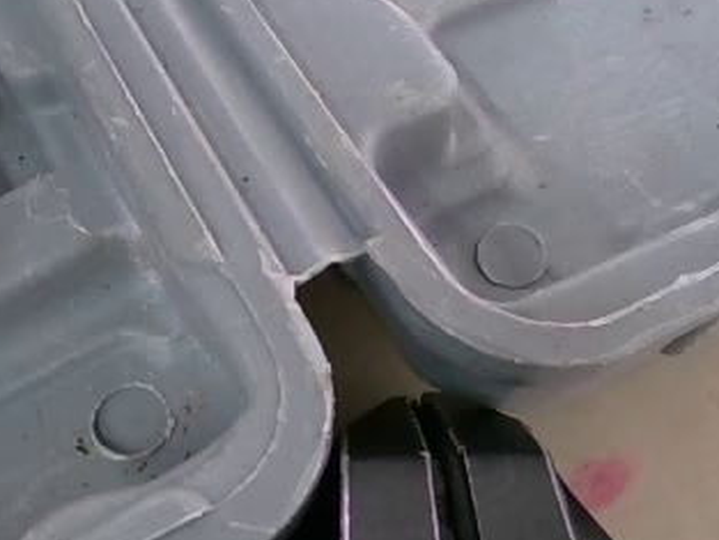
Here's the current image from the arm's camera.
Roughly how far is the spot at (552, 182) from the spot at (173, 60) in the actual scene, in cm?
It's about 4 cm.
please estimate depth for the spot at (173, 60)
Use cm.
About 9 cm.
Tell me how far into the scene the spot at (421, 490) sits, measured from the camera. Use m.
Estimated at 0.07 m.
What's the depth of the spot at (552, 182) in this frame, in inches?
I'd estimate 4 in.
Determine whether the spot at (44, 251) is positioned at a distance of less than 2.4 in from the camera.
no
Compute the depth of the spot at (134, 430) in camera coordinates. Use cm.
About 9 cm.
